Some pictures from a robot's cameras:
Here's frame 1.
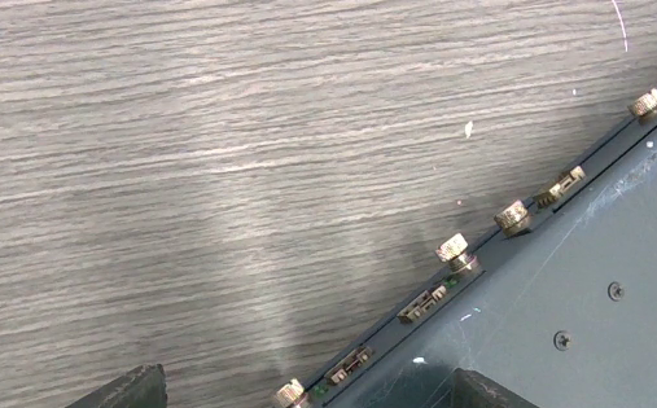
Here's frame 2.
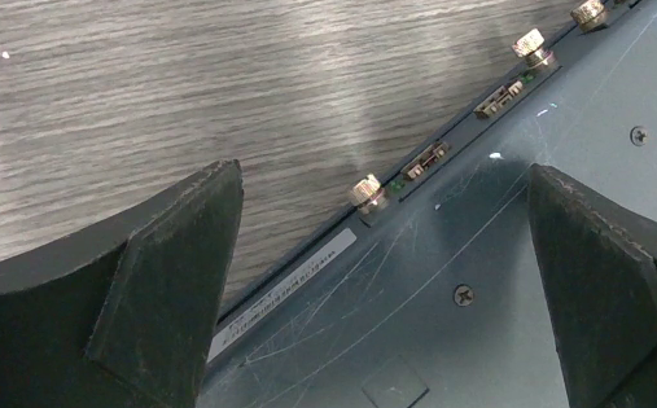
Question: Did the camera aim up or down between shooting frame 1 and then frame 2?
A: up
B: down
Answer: B: down

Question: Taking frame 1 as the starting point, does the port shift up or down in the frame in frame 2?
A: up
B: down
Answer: A: up

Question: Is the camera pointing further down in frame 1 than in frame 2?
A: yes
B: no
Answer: B: no

